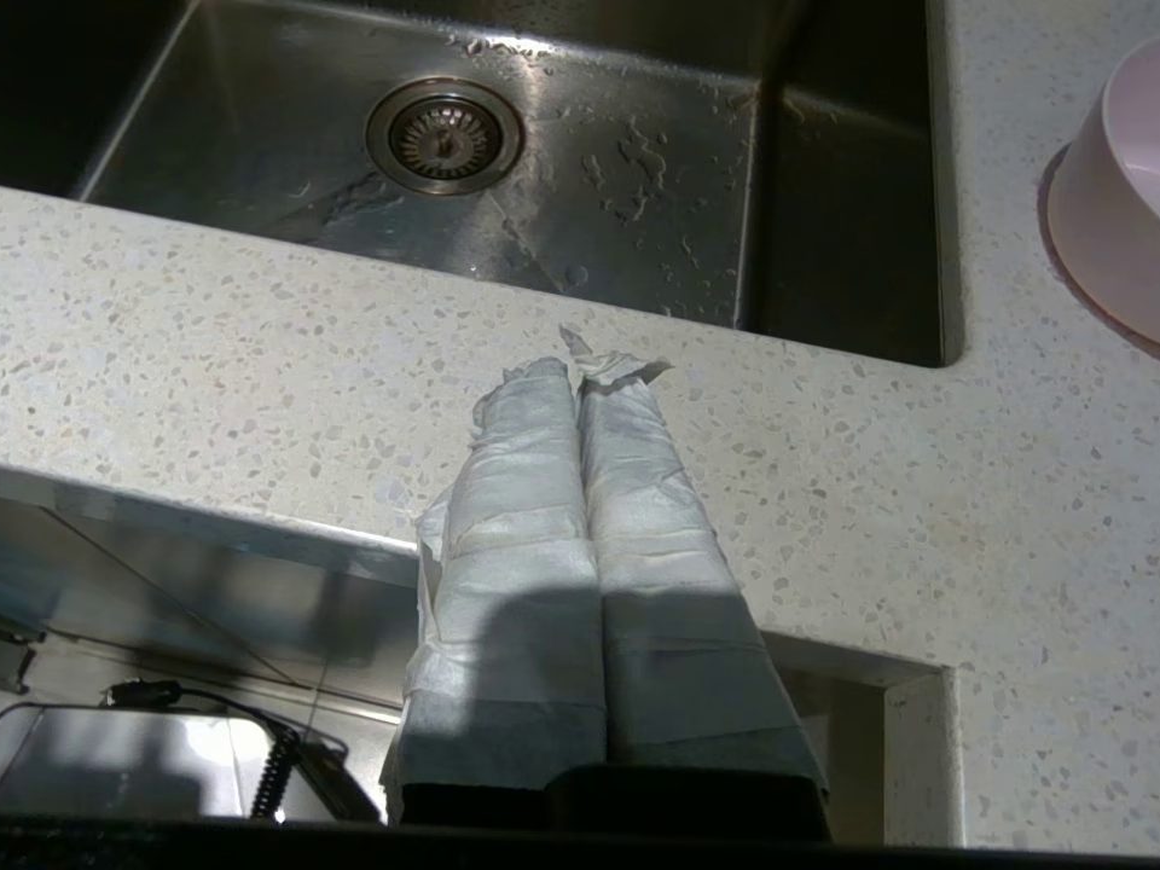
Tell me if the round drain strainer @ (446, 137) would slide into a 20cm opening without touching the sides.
yes
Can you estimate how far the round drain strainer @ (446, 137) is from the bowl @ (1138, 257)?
approx. 46.6cm
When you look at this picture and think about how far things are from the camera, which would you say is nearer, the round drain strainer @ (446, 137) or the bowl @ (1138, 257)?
the bowl
